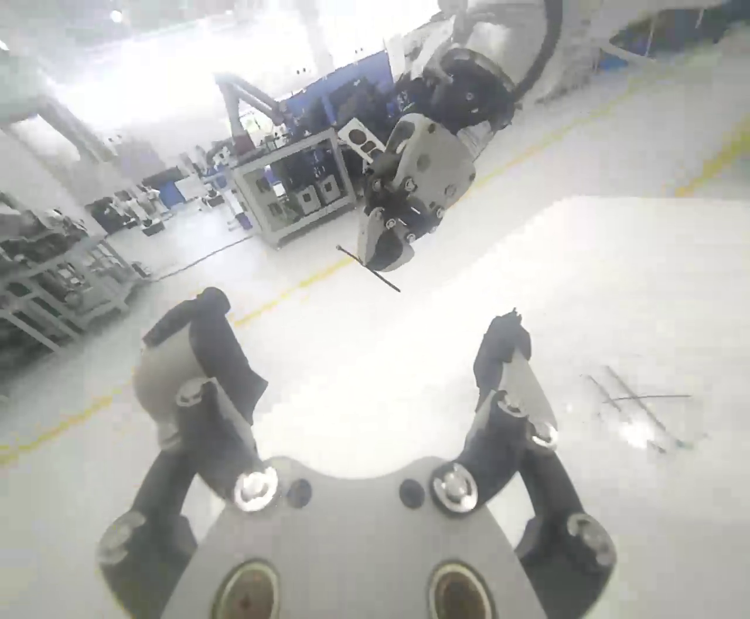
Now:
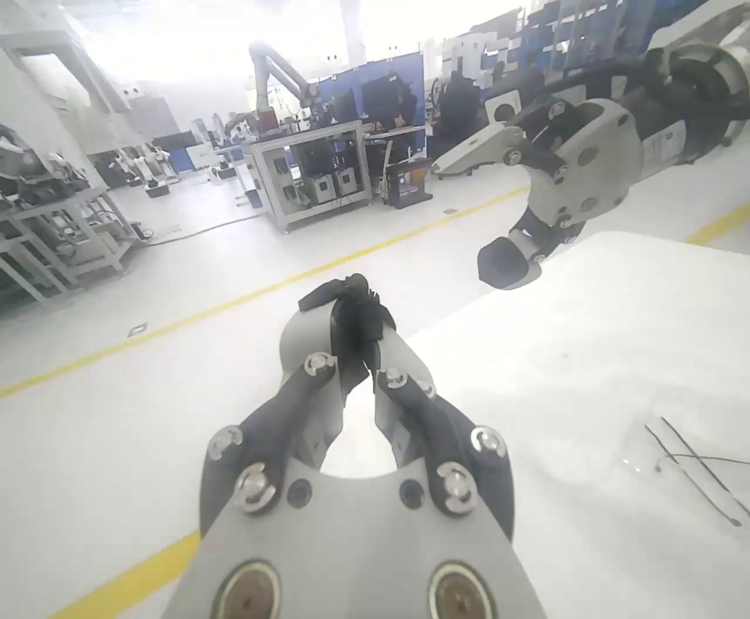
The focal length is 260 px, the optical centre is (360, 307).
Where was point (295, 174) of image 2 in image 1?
[279, 191]
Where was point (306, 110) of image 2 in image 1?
[282, 127]
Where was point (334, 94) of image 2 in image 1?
[305, 107]
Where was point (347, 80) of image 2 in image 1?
[316, 90]
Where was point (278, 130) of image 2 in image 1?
[254, 151]
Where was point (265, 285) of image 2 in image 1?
[264, 302]
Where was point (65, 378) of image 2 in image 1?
[87, 420]
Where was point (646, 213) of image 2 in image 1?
[629, 170]
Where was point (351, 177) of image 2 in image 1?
[333, 184]
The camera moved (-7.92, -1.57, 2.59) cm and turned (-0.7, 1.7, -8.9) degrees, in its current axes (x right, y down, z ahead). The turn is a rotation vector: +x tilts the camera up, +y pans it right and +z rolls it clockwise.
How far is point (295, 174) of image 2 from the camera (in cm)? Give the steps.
Match in image 1: (279, 191)
Lens distortion: small
Corrected for the turn = (279, 191) rotated by (0.7, -1.7, 8.9) degrees = (290, 174)
Shift in x = 290 - 295 = -5 px, too small to triangulate
Depth by eye: about 327.3 cm
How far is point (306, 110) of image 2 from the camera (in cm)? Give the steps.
Match in image 1: (282, 127)
Lens distortion: small
Corrected for the turn = (282, 127) rotated by (0.7, -1.7, 8.9) degrees = (302, 110)
Shift in x = 302 - 306 = -4 px, too small to triangulate
Depth by eye: about 327.6 cm
